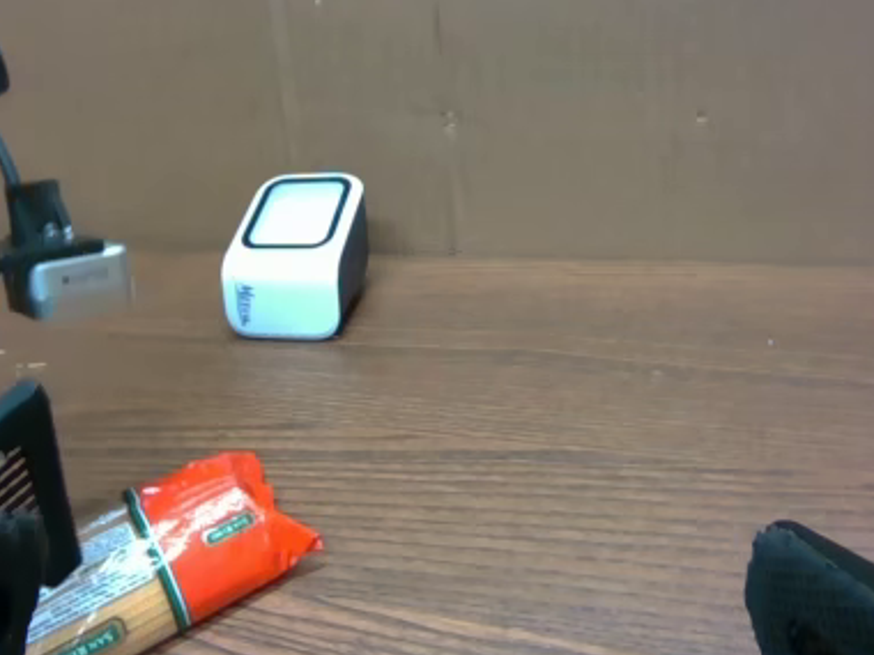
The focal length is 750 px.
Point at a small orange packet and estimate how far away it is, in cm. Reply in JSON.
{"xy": [196, 541], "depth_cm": 32.1}
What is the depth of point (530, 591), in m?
0.320
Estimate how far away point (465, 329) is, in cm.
53.7
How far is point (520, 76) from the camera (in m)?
0.581
